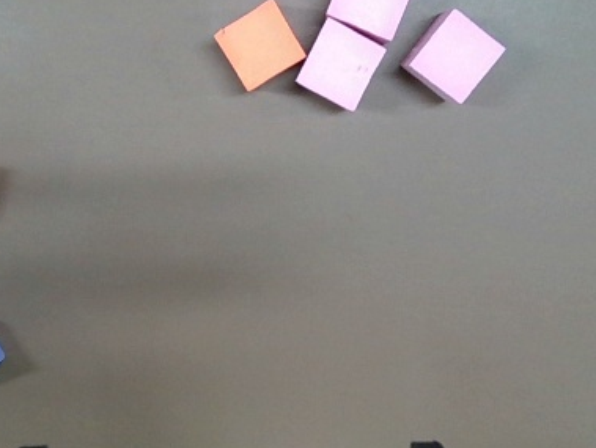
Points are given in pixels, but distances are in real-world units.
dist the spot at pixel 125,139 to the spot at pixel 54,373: 28.9 cm.
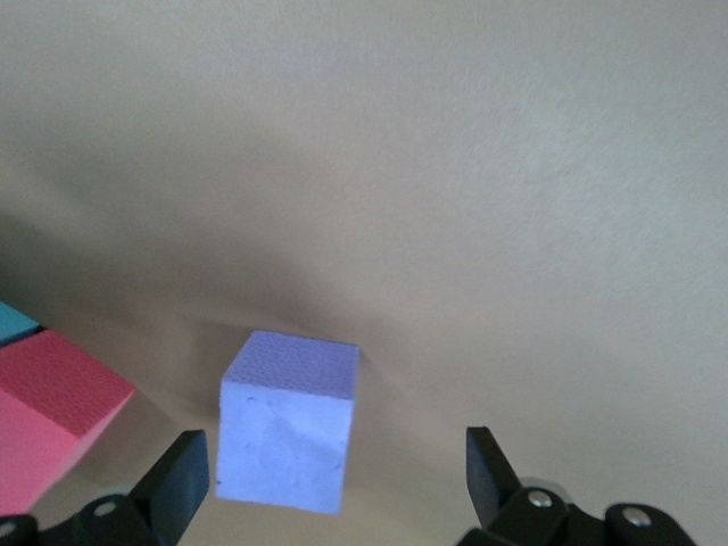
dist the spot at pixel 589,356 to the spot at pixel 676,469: 9.6 cm.
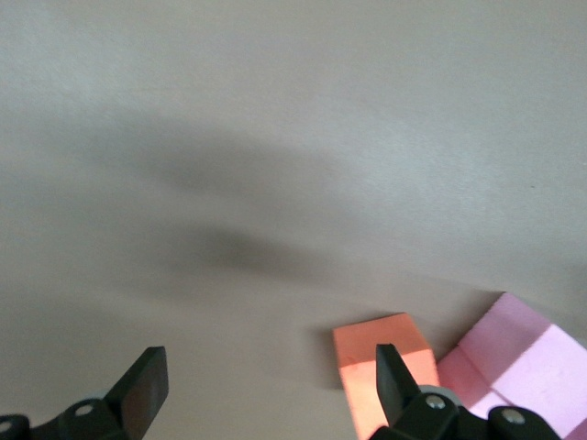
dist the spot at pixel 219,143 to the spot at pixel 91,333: 19.9 cm.
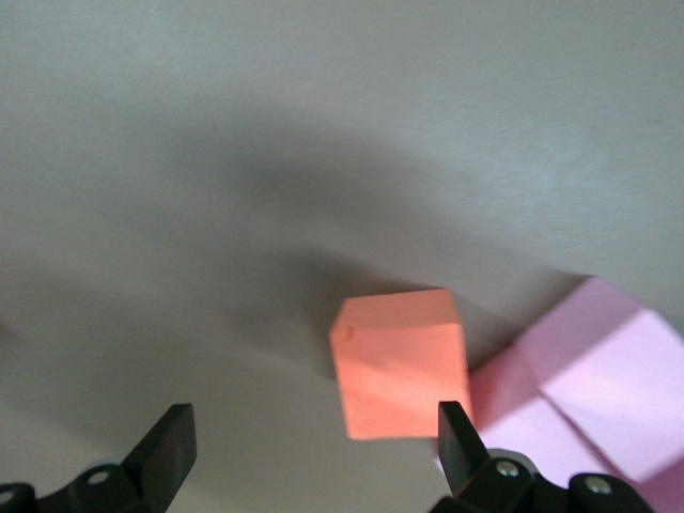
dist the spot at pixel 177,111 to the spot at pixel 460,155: 16.8 cm.
